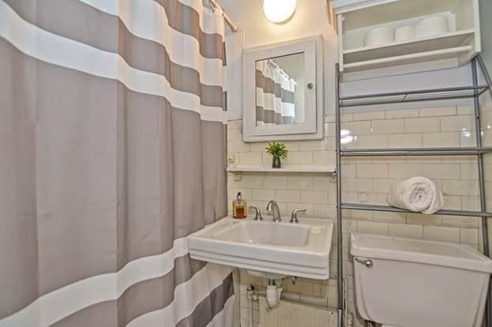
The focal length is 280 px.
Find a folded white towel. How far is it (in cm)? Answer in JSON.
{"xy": [416, 196], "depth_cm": 105.0}
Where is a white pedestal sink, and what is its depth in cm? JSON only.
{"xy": [268, 247], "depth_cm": 94.9}
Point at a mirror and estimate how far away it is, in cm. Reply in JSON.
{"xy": [283, 92], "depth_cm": 136.8}
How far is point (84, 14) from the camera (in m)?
0.751
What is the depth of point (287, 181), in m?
1.391
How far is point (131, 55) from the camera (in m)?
0.880
